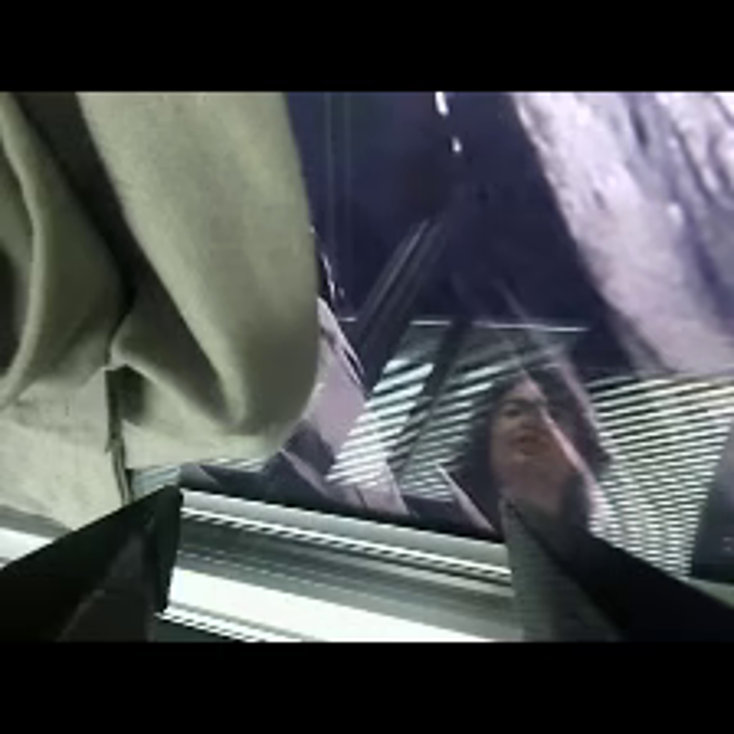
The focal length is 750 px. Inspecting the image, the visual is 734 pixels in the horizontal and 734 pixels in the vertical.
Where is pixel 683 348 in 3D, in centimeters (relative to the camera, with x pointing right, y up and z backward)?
(7.4, 1.2, -15.4)

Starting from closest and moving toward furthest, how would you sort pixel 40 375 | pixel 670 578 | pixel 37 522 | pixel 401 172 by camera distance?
pixel 670 578, pixel 401 172, pixel 40 375, pixel 37 522

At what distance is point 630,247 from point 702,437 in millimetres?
50

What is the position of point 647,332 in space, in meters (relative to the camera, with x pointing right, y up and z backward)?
(0.067, 0.015, -0.155)

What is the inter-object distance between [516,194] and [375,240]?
3.3cm

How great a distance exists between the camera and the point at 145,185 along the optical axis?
175mm

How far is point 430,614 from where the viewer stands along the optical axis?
0.26 metres

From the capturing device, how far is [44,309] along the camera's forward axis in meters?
0.20

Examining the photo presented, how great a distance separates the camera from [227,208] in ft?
0.57

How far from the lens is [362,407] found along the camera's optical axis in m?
0.20

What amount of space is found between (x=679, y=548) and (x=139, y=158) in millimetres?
164

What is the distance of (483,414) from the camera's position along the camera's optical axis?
0.19m

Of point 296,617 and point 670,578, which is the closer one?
point 670,578

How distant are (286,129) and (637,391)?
9.4 cm

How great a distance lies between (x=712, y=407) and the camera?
0.528 feet

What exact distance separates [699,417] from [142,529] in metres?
0.12

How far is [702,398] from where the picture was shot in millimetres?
160

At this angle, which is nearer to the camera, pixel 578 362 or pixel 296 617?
pixel 578 362

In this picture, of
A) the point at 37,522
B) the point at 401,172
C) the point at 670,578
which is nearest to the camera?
the point at 670,578

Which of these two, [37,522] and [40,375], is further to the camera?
[37,522]

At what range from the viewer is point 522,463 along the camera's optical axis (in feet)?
0.64

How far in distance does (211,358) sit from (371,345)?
0.154 feet

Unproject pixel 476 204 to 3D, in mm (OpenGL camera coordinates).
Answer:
(31, 41, -151)
